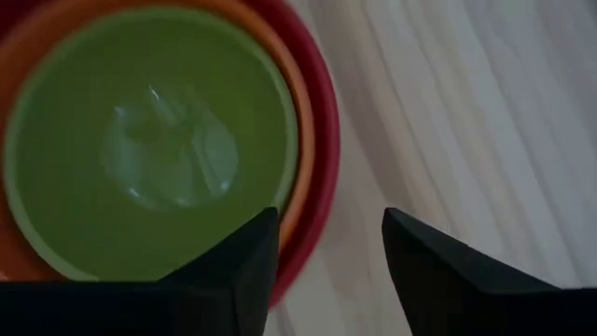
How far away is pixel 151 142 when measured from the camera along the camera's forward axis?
0.782ft

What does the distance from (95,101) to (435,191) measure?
0.291m

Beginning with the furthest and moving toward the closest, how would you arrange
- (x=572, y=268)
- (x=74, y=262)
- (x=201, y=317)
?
(x=572, y=268) → (x=74, y=262) → (x=201, y=317)

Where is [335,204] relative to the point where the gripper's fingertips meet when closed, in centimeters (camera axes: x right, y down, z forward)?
(2.2, 1.3, 16.9)

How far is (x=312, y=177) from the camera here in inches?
7.08

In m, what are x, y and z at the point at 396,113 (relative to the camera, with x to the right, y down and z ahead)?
(0.093, -0.054, 0.288)

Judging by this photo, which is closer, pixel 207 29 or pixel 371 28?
pixel 207 29

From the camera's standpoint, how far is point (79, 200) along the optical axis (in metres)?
0.216

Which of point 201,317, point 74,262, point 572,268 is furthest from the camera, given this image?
point 572,268

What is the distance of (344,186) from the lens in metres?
0.280

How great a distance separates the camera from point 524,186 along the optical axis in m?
0.276

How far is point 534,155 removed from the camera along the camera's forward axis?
0.916ft

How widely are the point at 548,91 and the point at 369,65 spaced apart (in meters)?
0.172

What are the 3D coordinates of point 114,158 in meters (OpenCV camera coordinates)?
(-0.143, -0.009, 0.233)

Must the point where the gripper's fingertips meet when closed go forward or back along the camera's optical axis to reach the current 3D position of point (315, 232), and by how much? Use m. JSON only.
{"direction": "forward", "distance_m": 0.063}

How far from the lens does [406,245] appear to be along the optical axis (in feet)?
0.276

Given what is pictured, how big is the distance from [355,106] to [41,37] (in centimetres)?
24.6

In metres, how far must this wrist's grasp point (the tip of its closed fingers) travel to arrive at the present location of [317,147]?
0.080

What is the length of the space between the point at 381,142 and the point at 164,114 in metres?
0.190

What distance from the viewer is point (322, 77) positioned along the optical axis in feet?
0.591

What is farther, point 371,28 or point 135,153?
point 371,28

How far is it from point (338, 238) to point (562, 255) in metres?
0.199

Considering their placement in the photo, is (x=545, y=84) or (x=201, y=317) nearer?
(x=201, y=317)

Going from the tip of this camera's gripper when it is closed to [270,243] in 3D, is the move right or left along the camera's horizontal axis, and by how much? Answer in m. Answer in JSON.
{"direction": "left", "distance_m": 0.019}

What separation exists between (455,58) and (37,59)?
1.133 ft

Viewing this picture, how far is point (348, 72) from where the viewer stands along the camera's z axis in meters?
0.295

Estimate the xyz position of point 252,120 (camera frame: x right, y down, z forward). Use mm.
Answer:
(-34, -36, 222)
